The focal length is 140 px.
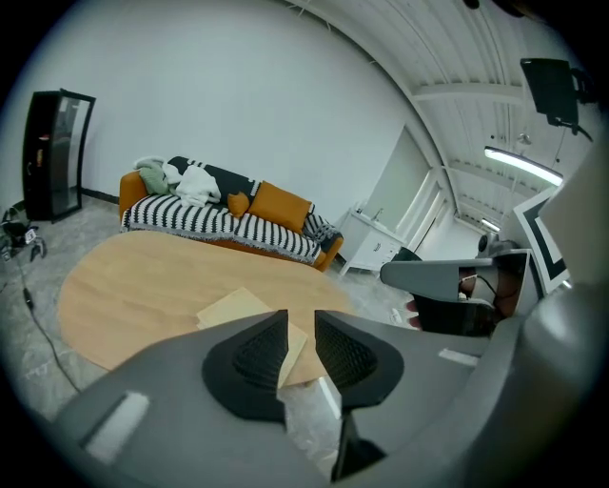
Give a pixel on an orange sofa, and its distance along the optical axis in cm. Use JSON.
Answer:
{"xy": [328, 254], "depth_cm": 127.1}

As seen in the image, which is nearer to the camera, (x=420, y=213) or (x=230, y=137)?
(x=230, y=137)

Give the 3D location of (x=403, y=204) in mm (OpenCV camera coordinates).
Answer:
(2025, -744, 2505)

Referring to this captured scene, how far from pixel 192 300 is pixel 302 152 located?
153.1 centimetres

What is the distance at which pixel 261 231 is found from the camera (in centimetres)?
102.8

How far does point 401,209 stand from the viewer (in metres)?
2.537

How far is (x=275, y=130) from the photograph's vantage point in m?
1.161

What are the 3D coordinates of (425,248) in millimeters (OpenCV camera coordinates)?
(3939, 222, 3804)

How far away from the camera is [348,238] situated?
1858mm

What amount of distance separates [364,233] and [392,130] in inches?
60.64

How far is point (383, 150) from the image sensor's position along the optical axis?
163.9cm

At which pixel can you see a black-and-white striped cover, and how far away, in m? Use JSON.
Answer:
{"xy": [208, 226], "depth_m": 0.796}

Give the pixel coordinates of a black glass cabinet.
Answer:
(56,153)

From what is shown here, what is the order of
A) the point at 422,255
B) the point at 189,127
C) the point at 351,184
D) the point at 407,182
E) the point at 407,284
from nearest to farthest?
the point at 407,284 < the point at 189,127 < the point at 351,184 < the point at 407,182 < the point at 422,255

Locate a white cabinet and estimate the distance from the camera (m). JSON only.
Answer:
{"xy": [375, 251], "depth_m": 1.845}

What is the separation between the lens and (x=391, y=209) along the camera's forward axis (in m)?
2.398

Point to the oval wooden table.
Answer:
[133,281]

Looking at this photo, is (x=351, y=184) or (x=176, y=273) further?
(x=351, y=184)

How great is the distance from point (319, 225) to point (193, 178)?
3.783ft

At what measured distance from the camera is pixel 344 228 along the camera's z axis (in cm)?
195.4

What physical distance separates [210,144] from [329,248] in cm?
144.5

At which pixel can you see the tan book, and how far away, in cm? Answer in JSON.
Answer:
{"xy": [235, 308], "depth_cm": 30.6}

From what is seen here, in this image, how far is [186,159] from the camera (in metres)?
0.975
